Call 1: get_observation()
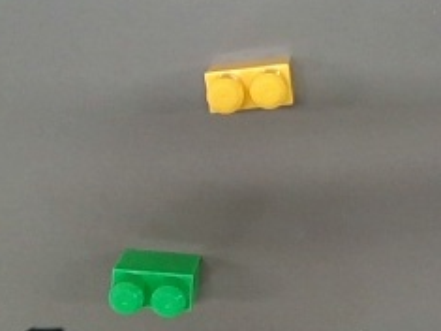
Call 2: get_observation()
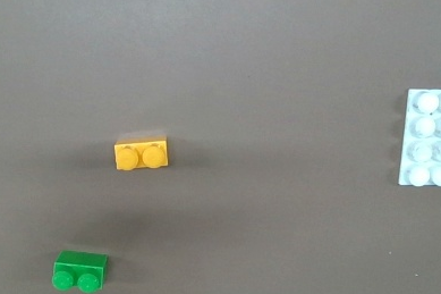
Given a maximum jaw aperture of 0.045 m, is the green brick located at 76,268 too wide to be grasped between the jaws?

Yes.

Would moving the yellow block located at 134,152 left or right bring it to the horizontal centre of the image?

Right.

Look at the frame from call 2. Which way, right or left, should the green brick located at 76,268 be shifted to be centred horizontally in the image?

Right.

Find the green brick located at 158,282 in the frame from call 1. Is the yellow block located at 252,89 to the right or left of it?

Right.

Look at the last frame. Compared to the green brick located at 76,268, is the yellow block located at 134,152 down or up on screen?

Up.

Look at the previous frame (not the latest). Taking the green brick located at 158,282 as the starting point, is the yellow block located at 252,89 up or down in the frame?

Up.

